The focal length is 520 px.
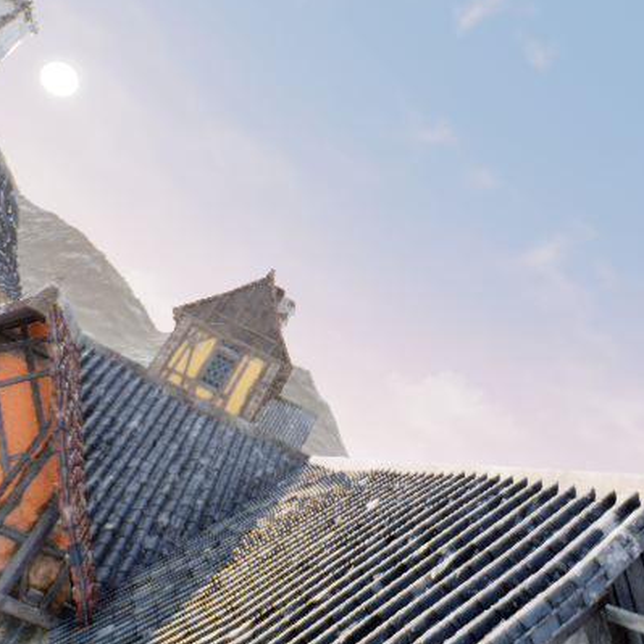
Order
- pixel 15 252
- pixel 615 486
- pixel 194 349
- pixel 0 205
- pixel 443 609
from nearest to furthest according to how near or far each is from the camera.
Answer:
1. pixel 443 609
2. pixel 615 486
3. pixel 0 205
4. pixel 15 252
5. pixel 194 349

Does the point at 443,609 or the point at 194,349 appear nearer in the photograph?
the point at 443,609

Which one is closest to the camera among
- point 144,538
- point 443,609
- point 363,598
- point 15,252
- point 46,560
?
point 443,609

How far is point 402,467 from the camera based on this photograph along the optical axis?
645 cm

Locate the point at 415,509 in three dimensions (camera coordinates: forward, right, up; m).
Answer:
(4.73, 0.87, -1.64)

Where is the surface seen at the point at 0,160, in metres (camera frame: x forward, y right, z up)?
(14.48, -8.45, 4.40)

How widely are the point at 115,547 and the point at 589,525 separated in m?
6.22

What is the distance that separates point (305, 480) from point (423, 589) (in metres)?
5.34

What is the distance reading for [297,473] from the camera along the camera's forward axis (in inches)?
368

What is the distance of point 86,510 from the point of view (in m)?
7.31

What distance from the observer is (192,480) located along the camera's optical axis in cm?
874

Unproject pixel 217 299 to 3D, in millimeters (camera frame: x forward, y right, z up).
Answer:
(20774, -3934, 993)

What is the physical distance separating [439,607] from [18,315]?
5.66 m

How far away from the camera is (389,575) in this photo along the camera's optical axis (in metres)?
3.78

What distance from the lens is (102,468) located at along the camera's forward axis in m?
8.08

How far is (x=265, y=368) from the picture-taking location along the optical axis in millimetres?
20143

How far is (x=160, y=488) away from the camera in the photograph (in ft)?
27.5

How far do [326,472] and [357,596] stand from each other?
4.89m

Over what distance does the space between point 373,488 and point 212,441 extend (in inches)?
160

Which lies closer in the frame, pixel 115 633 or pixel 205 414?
pixel 115 633

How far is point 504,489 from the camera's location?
4.21 m

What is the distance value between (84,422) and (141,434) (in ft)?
2.75
